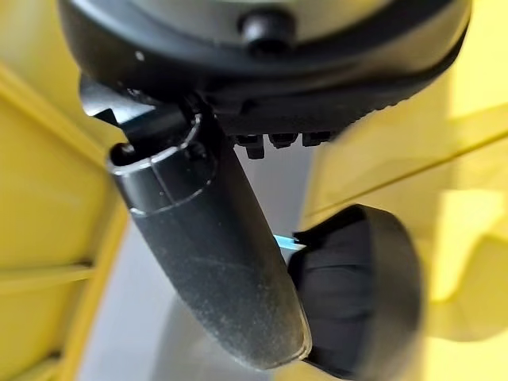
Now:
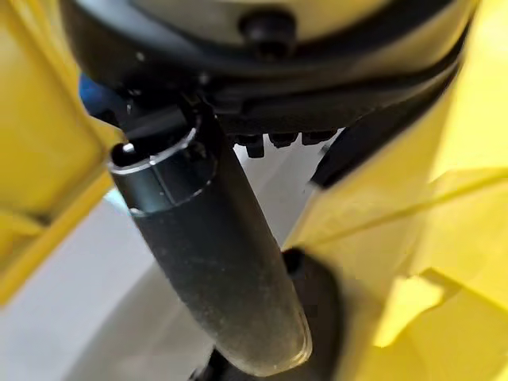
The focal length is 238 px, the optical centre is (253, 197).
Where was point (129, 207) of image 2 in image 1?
on the gripper
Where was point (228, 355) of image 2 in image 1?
on the gripper
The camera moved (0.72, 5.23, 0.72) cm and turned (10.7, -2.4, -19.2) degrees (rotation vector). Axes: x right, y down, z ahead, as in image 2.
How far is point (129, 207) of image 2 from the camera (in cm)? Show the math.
Match in image 1: it moves with the camera, so can't triangulate
Estimated depth ≈ 5.8 cm
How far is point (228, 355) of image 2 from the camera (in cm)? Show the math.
Match in image 1: it moves with the camera, so can't triangulate
Estimated depth ≈ 8.3 cm
